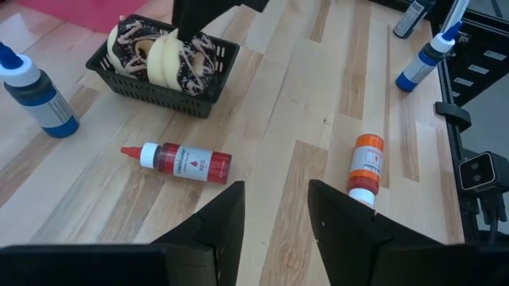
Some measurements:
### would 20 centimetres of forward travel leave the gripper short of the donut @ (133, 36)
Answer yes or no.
Yes.

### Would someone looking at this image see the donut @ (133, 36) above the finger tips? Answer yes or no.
Yes.

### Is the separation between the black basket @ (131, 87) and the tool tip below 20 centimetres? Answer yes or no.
No.

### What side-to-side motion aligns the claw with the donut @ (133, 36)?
For the donut @ (133, 36): 16.0 centimetres to the left.

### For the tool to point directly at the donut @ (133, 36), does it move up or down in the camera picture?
Direction: up.

